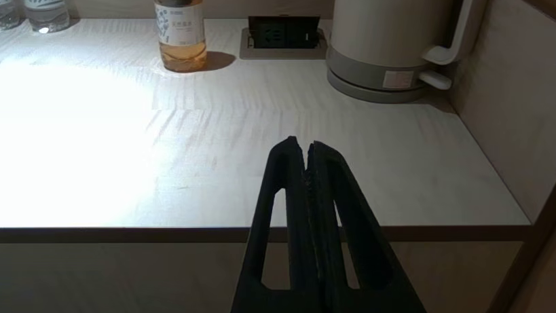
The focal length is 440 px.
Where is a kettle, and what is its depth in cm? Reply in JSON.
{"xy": [388, 52], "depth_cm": 51.2}
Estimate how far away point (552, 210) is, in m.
0.388
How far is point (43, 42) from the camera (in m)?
0.695
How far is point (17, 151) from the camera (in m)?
0.459
